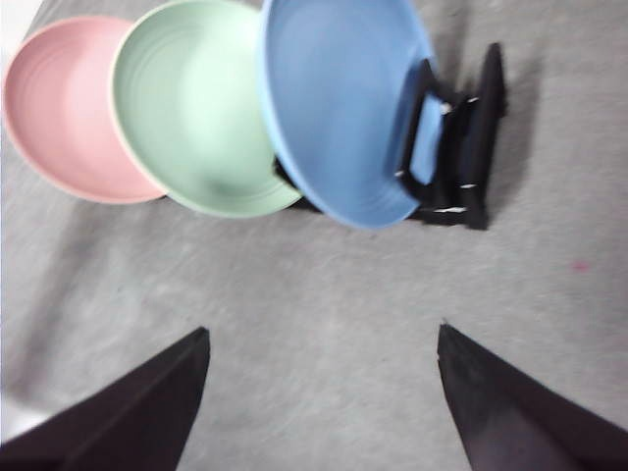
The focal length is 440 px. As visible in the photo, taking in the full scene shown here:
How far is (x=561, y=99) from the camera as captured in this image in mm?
367

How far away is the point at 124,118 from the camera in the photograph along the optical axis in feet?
1.166

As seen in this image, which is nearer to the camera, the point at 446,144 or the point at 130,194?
the point at 446,144

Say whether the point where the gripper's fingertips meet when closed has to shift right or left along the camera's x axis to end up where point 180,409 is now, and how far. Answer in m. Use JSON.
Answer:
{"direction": "left", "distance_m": 0.033}

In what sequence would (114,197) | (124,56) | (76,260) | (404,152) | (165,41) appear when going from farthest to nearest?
(76,260) > (114,197) > (165,41) > (124,56) > (404,152)

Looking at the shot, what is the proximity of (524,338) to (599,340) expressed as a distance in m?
0.046

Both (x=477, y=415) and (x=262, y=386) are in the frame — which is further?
(x=262, y=386)

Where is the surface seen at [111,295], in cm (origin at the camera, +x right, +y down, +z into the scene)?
(-23.7, 7.0, 50.0)

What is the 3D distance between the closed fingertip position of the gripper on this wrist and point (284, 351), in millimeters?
277

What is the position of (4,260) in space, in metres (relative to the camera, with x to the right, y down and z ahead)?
(-0.435, 0.036, 0.608)

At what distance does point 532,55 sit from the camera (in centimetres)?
39.2

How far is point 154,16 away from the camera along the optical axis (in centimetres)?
36.3

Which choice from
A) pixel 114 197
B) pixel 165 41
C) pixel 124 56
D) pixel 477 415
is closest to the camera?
pixel 477 415

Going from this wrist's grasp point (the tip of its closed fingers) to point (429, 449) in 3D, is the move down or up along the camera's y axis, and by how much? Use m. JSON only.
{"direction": "down", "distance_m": 0.125}

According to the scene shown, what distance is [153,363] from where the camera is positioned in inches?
3.92

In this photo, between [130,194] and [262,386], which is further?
[130,194]

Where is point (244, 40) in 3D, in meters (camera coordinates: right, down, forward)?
(-0.073, -0.183, 0.419)

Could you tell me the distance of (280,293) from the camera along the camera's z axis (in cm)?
40.9

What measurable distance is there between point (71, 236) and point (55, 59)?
22.0 centimetres

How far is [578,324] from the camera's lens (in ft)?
1.009

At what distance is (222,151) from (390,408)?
0.869 ft

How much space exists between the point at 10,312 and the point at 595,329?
64.1 cm

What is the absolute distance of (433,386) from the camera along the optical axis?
0.332m

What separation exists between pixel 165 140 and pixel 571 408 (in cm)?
37.1

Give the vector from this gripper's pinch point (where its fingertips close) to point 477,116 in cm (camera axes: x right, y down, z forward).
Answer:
(10.7, -11.1, 18.4)

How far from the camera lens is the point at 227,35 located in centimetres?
41.3

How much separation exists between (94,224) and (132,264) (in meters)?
0.099
